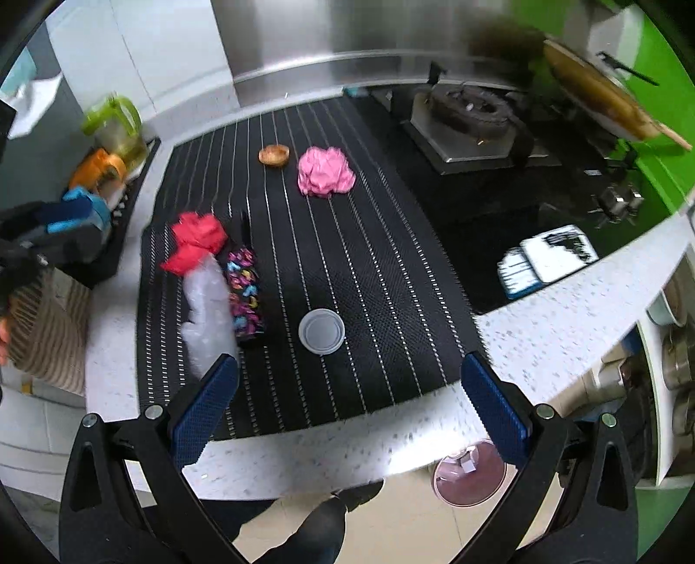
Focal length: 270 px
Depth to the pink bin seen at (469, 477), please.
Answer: 59.8 cm, roughly.
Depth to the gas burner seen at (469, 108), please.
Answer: 26.8 cm, roughly.
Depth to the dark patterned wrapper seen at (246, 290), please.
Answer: 18.6 cm, roughly.
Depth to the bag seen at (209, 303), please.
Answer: 16.5 cm, roughly.
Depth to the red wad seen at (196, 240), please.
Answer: 19.2 cm, roughly.
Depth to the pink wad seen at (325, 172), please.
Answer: 22.6 cm, roughly.
